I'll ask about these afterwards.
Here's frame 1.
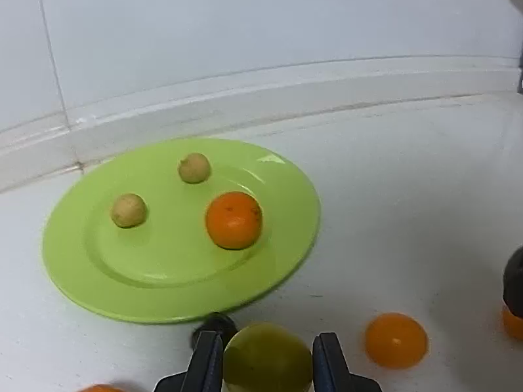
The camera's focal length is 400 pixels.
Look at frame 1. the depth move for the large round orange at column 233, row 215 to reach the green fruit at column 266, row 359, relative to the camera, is closer
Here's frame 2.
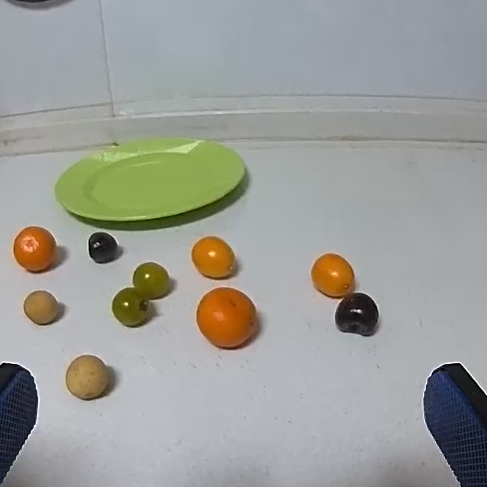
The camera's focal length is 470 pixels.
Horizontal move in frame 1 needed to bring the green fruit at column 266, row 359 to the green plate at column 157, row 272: left.
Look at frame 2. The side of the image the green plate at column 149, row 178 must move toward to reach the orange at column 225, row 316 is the right.
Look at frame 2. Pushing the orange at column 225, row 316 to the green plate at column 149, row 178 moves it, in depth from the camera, farther
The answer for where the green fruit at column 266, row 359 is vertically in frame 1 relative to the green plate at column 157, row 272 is down.
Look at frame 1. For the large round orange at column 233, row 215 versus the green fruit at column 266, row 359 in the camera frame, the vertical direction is up.
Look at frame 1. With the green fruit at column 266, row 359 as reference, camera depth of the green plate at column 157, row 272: farther.
